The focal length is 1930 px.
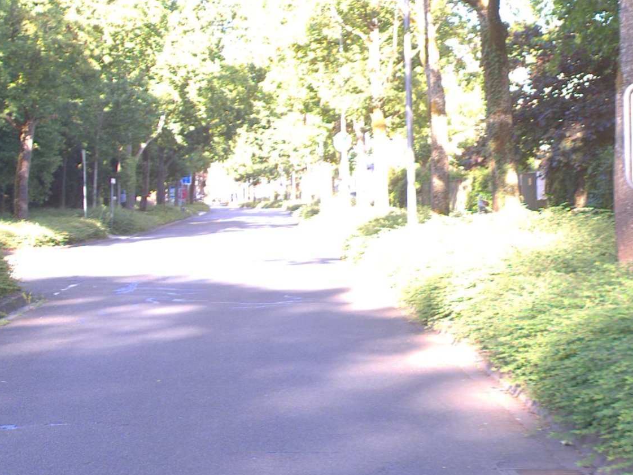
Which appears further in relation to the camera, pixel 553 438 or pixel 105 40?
pixel 105 40

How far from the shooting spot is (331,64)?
72.5m

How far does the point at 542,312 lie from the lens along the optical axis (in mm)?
14916

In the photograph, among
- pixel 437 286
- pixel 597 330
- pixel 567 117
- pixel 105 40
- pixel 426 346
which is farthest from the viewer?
pixel 105 40

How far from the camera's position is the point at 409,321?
2340 centimetres

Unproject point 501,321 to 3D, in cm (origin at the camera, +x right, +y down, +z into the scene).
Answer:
(151, 68, 1582)

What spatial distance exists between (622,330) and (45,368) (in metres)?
7.37

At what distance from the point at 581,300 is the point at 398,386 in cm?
188

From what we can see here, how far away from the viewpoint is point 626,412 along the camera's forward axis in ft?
31.2

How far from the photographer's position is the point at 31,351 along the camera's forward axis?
62.4 ft

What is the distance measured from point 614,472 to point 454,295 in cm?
1041

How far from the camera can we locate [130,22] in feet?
205

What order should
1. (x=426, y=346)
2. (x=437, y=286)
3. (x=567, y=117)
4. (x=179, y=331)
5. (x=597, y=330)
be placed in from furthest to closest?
(x=567, y=117), (x=437, y=286), (x=179, y=331), (x=426, y=346), (x=597, y=330)

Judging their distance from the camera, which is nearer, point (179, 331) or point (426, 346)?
point (426, 346)

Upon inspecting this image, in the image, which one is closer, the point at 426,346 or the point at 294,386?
the point at 294,386

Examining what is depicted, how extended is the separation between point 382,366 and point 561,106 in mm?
30380

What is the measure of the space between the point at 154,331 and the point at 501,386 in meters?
6.93

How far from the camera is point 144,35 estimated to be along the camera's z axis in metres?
63.5

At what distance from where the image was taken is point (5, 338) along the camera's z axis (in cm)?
2063

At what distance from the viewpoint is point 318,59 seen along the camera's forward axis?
238ft

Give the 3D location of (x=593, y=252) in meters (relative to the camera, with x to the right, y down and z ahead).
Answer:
(2.77, 0.14, 19.26)

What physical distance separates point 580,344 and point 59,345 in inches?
357

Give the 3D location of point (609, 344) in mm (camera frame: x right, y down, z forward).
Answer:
(1725, 626, 11375)
